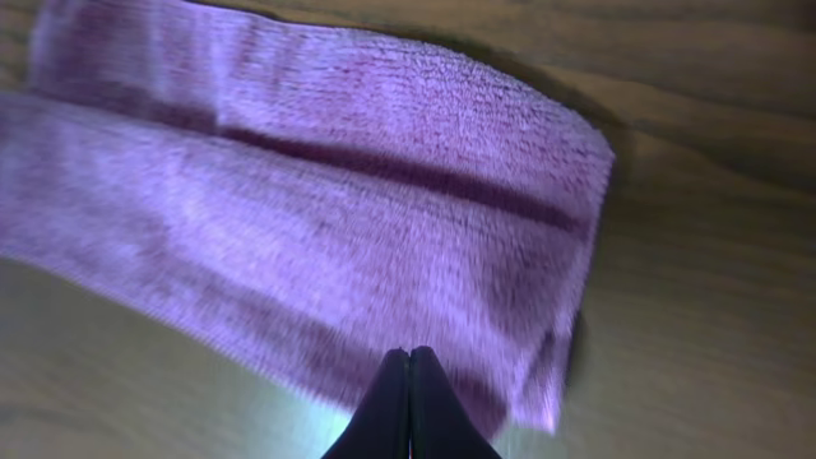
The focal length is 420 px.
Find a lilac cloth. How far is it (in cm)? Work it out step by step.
Position in the image: (310, 186)
Edge pixels: (255, 369), (328, 28)
Span in the image = √((328 − 255)² + (369 − 28)²) = 349 px
True span ≈ 13.8 cm
Depth = focal length × true span / span in the image = 420 × 13.8 / 349 = 16.6 cm
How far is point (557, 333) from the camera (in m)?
0.135
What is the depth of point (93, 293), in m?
0.220
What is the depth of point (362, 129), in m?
0.158
